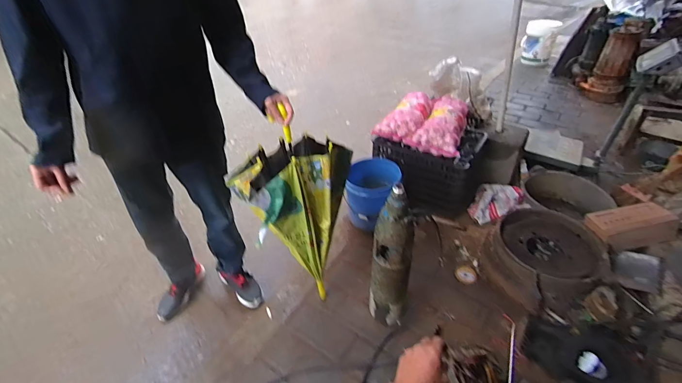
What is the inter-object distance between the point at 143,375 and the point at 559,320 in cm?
161.1

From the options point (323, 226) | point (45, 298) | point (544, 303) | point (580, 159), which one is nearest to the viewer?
point (323, 226)

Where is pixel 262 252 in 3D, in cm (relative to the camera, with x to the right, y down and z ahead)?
(-39.0, 30.5, 168.1)

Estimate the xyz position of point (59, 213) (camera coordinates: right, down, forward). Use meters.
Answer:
(-1.762, 0.138, 2.117)

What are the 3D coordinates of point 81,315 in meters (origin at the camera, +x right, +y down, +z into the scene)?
(-1.209, 0.577, 1.572)

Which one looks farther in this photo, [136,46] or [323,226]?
[323,226]

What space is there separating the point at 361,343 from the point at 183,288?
2.825 ft

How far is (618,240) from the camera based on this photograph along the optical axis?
1.337m

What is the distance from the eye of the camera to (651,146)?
71.41 inches

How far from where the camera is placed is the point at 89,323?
5.042ft

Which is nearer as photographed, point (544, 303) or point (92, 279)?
point (544, 303)

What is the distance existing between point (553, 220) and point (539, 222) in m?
0.056

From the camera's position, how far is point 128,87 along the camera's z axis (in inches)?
33.02

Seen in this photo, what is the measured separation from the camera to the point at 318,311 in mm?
1329

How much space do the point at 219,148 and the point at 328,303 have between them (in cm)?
74.8

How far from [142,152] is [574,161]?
2.252 m

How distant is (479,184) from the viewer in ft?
6.251

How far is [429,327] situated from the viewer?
4.108 ft

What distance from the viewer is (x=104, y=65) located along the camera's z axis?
80.6 cm

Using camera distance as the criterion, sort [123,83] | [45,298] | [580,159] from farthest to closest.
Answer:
1. [580,159]
2. [45,298]
3. [123,83]

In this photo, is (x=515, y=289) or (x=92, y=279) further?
(x=92, y=279)

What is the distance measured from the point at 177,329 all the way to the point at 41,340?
0.609 m

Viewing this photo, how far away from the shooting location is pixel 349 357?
117.6 centimetres
